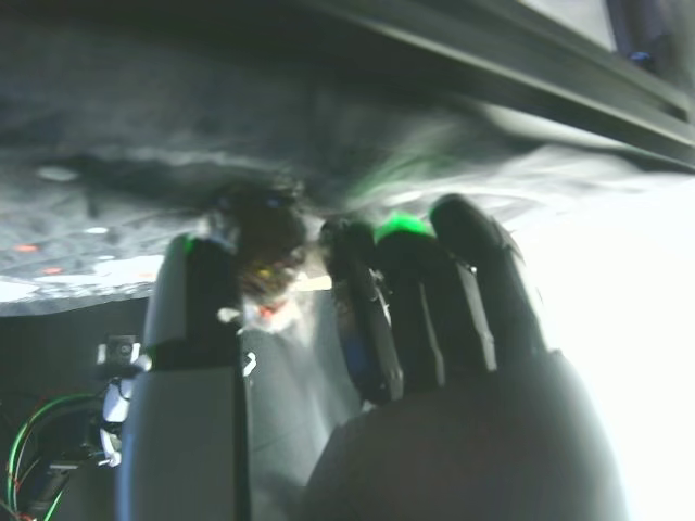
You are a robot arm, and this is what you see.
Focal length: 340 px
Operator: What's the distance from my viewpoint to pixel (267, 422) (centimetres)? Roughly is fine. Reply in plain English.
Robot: Relative to the camera, pixel (267, 422) sits at a depth of 69 centimetres.
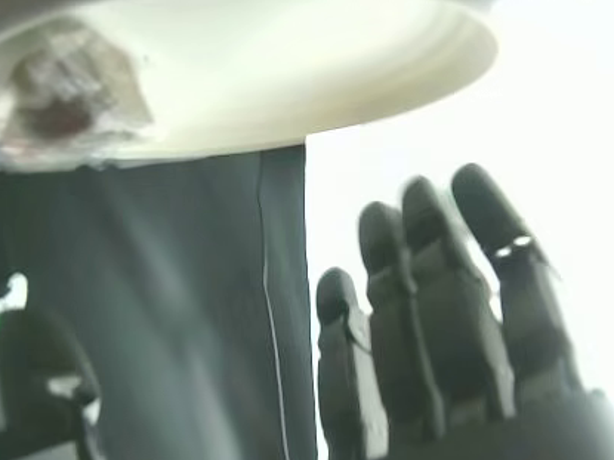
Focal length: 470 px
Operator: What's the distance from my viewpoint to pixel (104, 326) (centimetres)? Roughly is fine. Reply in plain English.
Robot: Relative to the camera, pixel (104, 326) sits at a depth of 62 centimetres.
